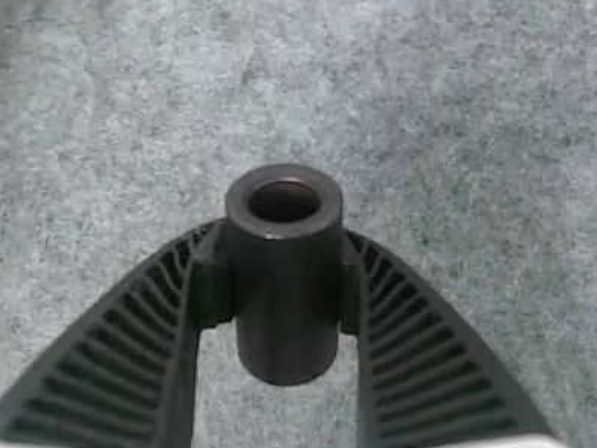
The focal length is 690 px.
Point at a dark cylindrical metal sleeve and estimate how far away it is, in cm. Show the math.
Pixel: (279, 244)
Edges: (232, 275), (341, 275)
Size in pixels = 341 - 232 = 109 px
Actual size ≈ 1.8 cm
Depth = focal length * actual size / size in pixels = 690 * 1.8 / 109 = 11.4 cm
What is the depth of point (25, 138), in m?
0.24
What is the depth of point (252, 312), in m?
0.12
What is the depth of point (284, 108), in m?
0.23
